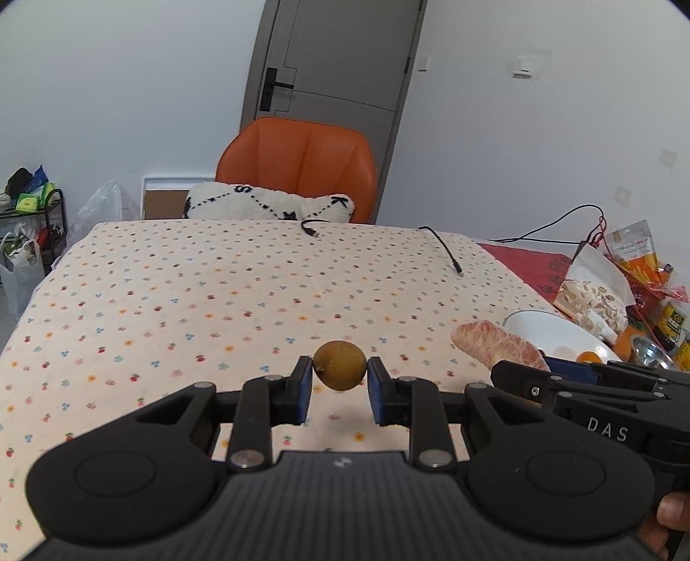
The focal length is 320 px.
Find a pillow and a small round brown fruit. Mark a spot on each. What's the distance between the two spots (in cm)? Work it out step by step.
Pillow: pixel (211, 199), depth ≈ 80.1 cm
Small round brown fruit: pixel (339, 361), depth ≈ 15.2 cm
Difference across the image ≈ 44.8 cm
Depth difference = 80.1 - 15.2 = 64.9 cm
Distance = sqrt(difference across the image^2 + depth difference^2) = sqrt(44.8^2 + 64.9^2) = 78.9 cm
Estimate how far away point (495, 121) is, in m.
1.068
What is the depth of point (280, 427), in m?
0.200
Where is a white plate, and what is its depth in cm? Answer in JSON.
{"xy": [552, 334], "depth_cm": 32.8}
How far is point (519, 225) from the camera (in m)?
1.032
